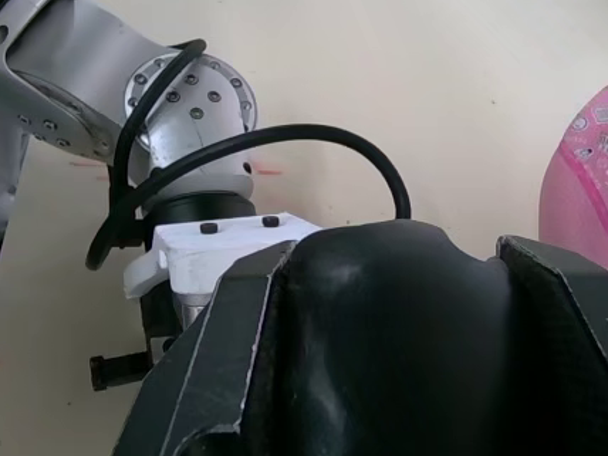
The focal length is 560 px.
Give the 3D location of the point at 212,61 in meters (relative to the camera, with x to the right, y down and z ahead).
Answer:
(-0.042, -0.078, 0.260)

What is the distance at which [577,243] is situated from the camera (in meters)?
0.261

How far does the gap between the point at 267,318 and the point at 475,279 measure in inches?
1.20

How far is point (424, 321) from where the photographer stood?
0.073 metres

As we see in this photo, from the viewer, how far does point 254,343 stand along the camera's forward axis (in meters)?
0.067

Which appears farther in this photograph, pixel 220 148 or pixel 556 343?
pixel 220 148

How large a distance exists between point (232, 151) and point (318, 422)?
0.152 m

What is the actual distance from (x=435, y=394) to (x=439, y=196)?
306mm

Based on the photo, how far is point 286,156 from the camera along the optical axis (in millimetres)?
362

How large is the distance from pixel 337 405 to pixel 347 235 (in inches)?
1.05

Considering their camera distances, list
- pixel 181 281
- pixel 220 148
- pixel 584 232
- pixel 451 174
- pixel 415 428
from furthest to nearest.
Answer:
pixel 451 174 → pixel 584 232 → pixel 220 148 → pixel 181 281 → pixel 415 428

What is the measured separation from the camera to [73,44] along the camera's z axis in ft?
0.801

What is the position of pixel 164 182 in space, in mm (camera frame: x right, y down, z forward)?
(-52, -17, 211)

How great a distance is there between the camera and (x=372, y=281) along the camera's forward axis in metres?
0.076

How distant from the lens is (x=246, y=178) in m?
0.244

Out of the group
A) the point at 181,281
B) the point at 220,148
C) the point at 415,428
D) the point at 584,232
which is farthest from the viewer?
the point at 584,232

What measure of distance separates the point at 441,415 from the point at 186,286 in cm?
11.4

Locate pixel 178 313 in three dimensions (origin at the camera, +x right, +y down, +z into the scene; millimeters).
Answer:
(-42, 28, 190)

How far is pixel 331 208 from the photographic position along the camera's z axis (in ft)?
1.114

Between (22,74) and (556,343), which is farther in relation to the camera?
(22,74)

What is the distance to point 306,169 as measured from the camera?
14.05 inches

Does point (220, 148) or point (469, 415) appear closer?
point (469, 415)
